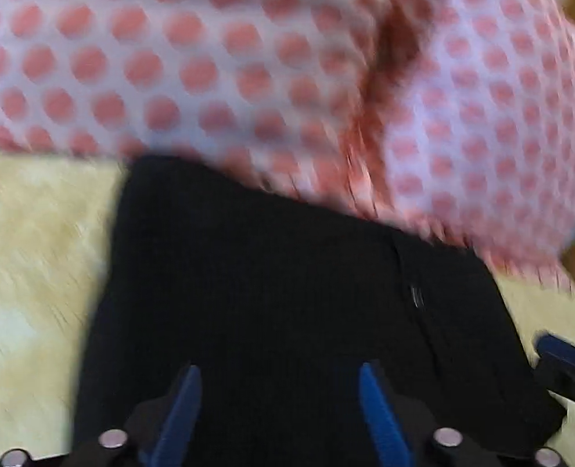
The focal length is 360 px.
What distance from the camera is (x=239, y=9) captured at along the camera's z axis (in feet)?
0.78

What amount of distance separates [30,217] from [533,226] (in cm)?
53.5

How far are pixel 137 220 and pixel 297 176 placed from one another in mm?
166

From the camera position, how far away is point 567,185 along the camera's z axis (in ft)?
1.20

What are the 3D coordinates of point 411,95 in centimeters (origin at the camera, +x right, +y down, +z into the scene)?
(13.9, -16.1, 37.0)

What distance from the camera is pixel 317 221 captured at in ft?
0.83

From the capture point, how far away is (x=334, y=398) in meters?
0.17

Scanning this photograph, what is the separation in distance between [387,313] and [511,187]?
26.4 cm

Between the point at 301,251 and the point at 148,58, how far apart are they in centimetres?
18.5

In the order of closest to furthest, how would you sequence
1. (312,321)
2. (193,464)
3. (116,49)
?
(193,464) → (312,321) → (116,49)

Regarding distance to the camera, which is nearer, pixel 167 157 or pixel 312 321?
pixel 312 321

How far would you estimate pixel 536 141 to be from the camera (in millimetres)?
328

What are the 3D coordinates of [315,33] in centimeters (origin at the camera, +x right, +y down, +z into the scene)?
(2.4, -17.0, 26.8)

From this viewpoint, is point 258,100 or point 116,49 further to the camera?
point 258,100

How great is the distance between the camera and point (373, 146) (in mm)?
379

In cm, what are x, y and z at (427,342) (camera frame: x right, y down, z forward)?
(9.3, 6.9, 21.4)

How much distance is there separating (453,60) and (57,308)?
1.366ft

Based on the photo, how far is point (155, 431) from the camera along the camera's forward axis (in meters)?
0.08

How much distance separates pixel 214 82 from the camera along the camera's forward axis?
10.21 inches

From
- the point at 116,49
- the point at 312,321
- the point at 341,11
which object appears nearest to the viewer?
the point at 312,321

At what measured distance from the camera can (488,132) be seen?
33.3 centimetres

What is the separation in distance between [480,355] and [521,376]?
46 millimetres
